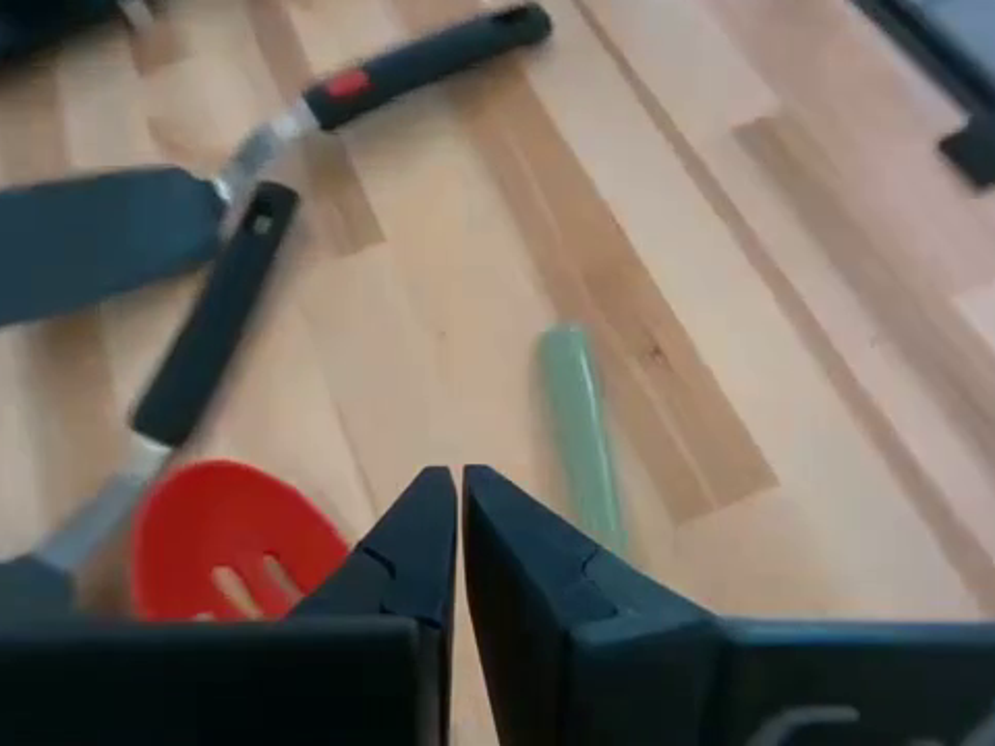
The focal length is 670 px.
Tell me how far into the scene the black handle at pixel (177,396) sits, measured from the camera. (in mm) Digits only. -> 263
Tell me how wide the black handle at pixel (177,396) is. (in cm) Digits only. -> 2.3
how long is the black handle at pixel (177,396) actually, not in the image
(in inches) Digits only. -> 4.6
